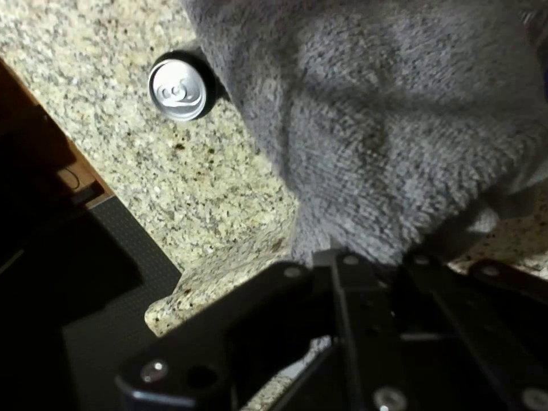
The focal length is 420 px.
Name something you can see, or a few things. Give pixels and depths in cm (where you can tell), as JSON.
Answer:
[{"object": "towel", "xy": [378, 115]}, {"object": "granite counter", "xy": [230, 177], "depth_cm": 55.8}, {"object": "can", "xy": [178, 88], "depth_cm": 38.2}]

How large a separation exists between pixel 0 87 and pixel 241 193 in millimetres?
1370

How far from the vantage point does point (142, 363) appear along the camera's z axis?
87mm

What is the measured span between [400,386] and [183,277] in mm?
557

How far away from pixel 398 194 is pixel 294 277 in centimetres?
4.3

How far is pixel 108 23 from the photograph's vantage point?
1.584 feet

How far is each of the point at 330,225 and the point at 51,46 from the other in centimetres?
50.2

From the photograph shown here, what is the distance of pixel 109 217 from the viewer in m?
1.72

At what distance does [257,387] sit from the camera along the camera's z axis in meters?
0.11

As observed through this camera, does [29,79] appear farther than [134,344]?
No

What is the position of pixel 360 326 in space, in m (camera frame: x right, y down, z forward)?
(0.019, 0.026, 0.090)

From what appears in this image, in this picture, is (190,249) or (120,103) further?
(190,249)

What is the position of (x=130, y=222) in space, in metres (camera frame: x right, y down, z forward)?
(-0.582, 0.071, 1.725)

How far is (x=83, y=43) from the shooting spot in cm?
49.9

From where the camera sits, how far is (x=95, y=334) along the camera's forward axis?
207.5cm

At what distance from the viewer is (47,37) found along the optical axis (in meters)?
0.50

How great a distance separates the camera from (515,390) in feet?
0.23

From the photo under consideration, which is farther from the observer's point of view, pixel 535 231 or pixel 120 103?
pixel 120 103
